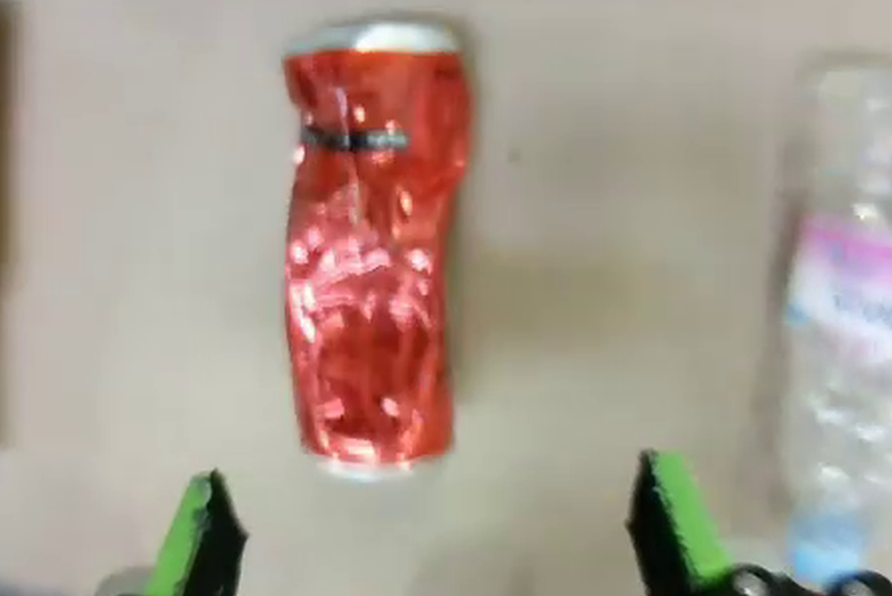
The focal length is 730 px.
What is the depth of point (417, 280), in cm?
20.2
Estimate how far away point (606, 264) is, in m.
0.23
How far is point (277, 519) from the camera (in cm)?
28.5
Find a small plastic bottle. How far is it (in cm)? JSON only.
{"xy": [883, 286], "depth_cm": 17.5}
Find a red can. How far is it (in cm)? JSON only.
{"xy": [379, 90], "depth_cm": 18.4}
